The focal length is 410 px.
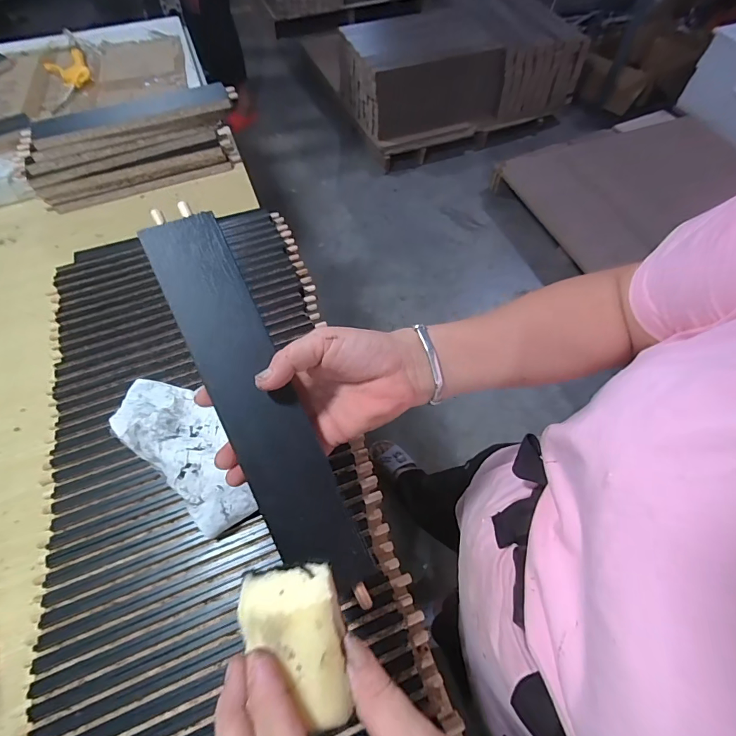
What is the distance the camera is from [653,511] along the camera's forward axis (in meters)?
0.203

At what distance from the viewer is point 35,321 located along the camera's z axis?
567 millimetres

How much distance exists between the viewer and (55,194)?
64.9 cm

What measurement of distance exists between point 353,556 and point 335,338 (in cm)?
14.9

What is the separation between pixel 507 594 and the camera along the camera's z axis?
1.074 feet

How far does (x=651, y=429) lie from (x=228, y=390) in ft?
0.838

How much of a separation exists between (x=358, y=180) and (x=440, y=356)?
1938 millimetres

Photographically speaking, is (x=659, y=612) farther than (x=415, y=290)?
No

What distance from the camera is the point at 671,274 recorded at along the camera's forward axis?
0.273 m

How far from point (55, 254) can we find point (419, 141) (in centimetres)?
187.5

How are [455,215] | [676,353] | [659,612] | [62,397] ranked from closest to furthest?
1. [659,612]
2. [676,353]
3. [62,397]
4. [455,215]

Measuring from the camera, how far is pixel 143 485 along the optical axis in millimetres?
402

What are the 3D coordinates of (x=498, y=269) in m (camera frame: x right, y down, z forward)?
(0.569, -0.428, 1.800)

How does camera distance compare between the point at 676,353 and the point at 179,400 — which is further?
the point at 179,400

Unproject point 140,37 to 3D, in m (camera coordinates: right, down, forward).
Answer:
(-0.550, -0.798, 0.998)

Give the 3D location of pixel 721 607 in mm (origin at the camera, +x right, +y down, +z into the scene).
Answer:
(148, 100, 172)

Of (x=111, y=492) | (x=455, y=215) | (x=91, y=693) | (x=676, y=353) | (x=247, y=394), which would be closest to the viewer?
(x=676, y=353)

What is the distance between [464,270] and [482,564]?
1.570 meters

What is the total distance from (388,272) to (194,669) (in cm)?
157.6

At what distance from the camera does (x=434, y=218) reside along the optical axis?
193.0 centimetres

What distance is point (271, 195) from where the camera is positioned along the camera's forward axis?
1.900m

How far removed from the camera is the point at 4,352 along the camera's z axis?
1.781 ft

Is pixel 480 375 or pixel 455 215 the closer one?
pixel 480 375
